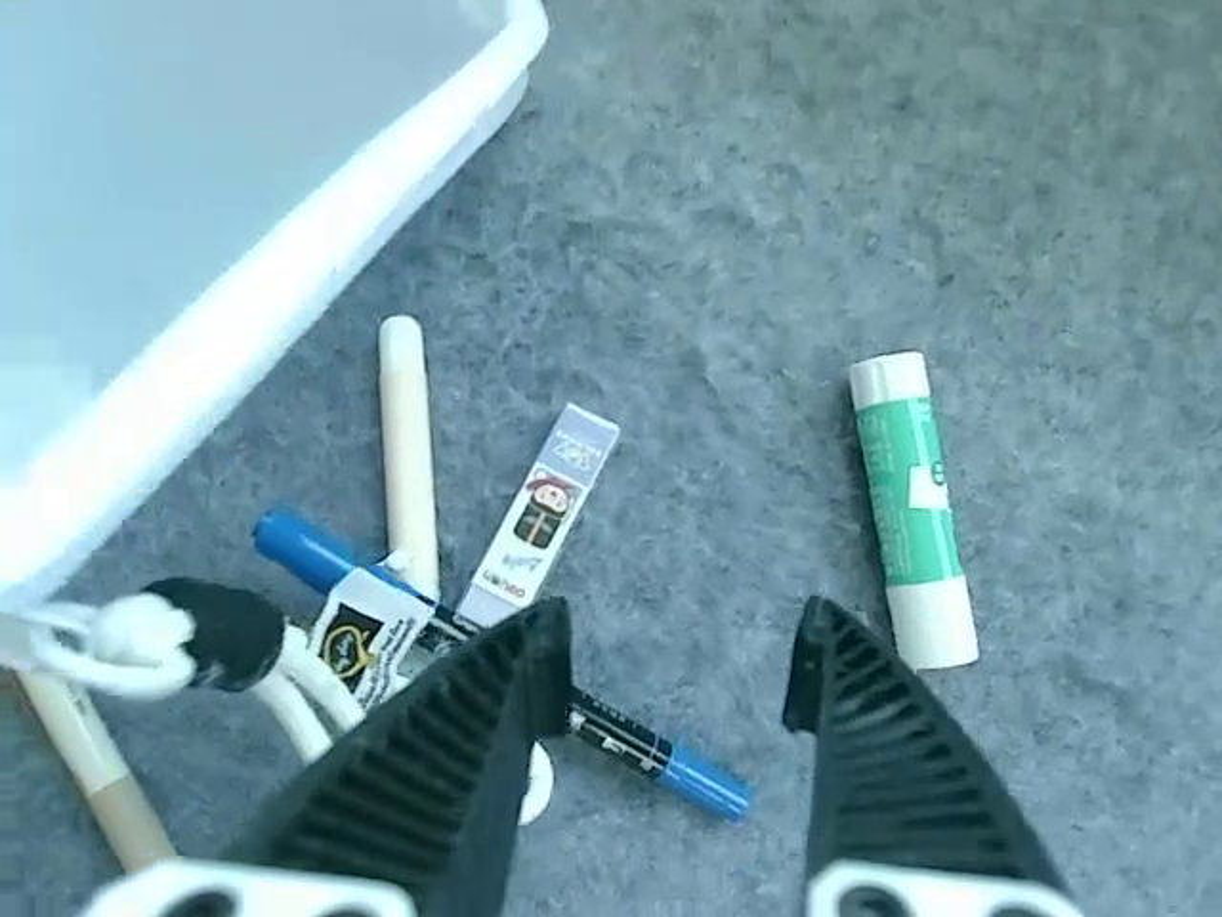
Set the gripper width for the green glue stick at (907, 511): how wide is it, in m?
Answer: 0.019 meters
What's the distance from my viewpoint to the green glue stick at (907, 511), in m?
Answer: 0.221 meters
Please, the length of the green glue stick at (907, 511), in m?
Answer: 0.081 meters
